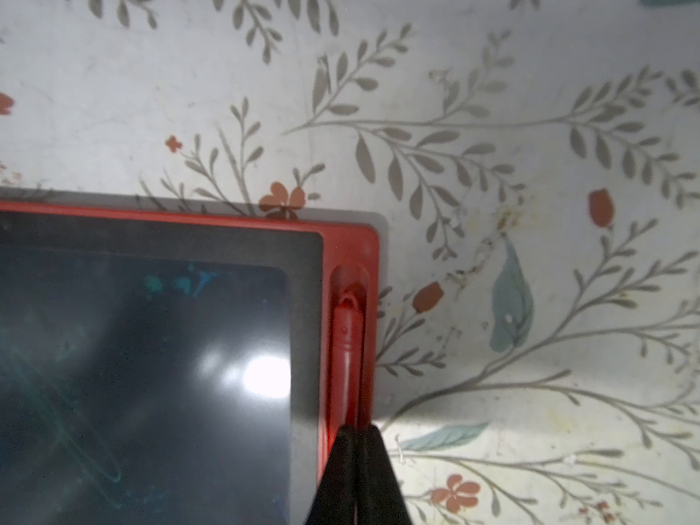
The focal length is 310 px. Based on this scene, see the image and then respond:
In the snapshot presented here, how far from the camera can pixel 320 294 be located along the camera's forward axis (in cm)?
9.1

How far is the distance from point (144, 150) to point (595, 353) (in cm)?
13.9

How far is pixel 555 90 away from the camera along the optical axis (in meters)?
0.075

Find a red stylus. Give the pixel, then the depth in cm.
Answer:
(346, 338), 9.1 cm

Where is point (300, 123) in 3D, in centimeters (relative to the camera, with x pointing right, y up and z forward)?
(-1.3, 3.4, 8.3)

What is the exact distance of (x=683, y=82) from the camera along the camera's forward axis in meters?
0.072

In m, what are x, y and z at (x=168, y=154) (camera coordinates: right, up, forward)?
(-0.049, 0.027, 0.088)

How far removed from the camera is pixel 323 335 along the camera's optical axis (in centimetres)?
9.4

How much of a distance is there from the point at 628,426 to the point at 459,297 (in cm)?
6.8

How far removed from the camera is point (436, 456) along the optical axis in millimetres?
103

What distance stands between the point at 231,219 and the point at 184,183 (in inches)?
0.63

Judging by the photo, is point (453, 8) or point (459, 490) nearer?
point (453, 8)

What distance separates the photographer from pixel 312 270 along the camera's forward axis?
8.9 cm

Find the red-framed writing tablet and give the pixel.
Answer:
(122, 352)

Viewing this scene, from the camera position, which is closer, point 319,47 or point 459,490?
point 319,47

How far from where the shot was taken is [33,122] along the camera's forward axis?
3.50 inches

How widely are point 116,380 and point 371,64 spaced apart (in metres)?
0.116

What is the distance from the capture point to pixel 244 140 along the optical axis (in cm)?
8.5
